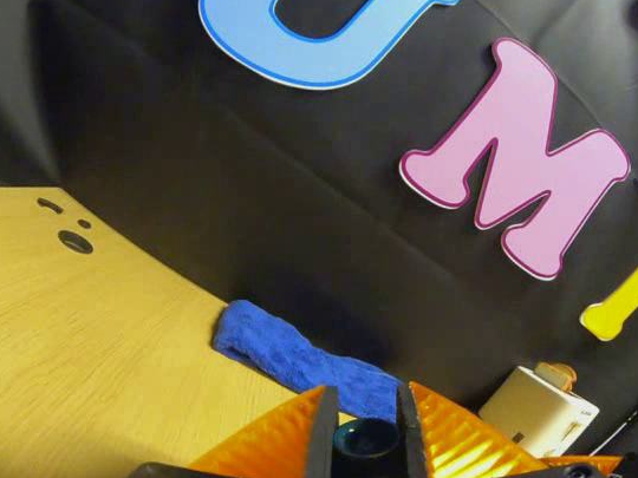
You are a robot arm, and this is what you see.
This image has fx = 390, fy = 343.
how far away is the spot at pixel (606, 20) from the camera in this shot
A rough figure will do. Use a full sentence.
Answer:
From the viewpoint of this photo, the spot at pixel (606, 20) is 45 cm away.
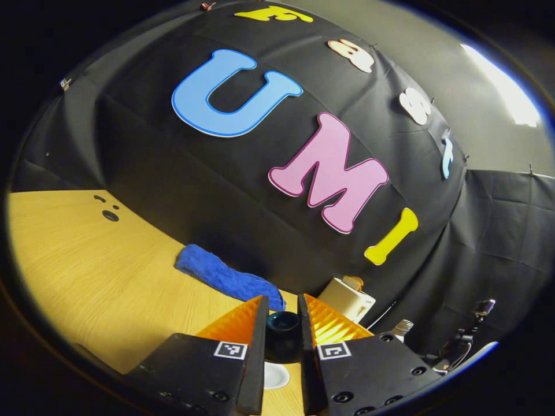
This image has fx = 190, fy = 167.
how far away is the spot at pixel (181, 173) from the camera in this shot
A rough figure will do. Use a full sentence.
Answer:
From the viewpoint of this photo, the spot at pixel (181, 173) is 47 cm away.
